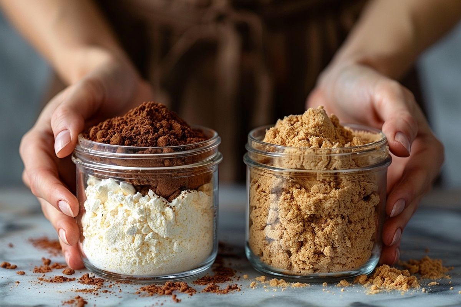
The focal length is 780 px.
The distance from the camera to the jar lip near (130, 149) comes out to 18 inches.
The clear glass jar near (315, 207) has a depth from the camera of 18 inches.
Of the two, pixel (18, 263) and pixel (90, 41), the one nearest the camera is pixel (18, 263).
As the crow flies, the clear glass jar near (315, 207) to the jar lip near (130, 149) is 4 inches.
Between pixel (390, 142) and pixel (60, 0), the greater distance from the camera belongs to pixel (60, 0).
